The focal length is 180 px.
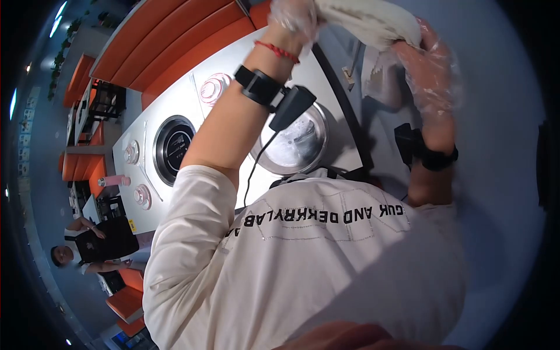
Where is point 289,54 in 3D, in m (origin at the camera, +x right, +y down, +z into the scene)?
(0.014, -0.137, 0.190)

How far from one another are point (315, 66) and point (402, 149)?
55.4 centimetres

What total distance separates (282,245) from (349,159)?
1.752ft

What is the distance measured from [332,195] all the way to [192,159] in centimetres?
19.6

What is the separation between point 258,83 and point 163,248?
0.216m

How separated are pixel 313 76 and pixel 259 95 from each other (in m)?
0.537

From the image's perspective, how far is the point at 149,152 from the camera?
0.882m

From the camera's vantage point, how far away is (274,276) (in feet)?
0.445

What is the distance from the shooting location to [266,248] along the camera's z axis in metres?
0.159

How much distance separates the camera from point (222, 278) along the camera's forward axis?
13.3 cm

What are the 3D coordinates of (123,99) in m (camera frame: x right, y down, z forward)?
(-2.756, -1.201, 2.146)

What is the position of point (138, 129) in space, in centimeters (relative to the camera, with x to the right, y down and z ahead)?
(-92.6, -24.2, 90.9)

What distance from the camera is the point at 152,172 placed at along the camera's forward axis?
88.3 cm

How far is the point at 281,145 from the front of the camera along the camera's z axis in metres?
0.654

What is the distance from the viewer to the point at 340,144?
0.626 metres

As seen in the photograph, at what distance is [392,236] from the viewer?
6.19 inches

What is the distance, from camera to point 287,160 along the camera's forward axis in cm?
65.2
